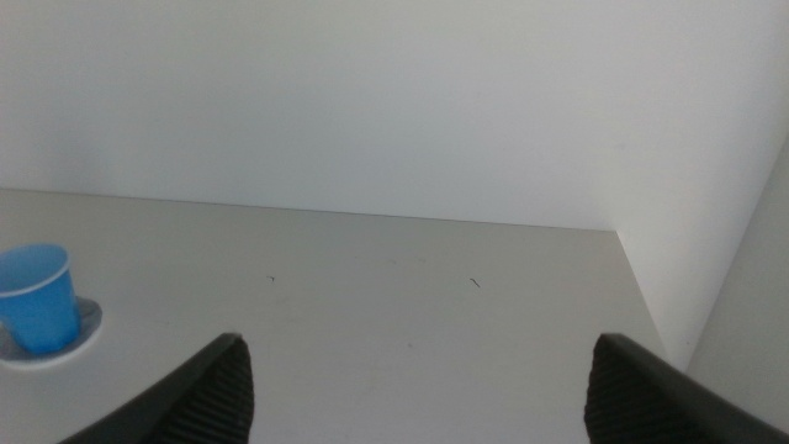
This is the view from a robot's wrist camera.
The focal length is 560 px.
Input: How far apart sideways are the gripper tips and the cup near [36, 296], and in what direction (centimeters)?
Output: 28.5 centimeters left
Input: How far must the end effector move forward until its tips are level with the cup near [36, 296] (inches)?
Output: 11.2 inches
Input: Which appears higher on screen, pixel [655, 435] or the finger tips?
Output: the finger tips
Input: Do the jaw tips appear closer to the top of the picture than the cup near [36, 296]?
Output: no
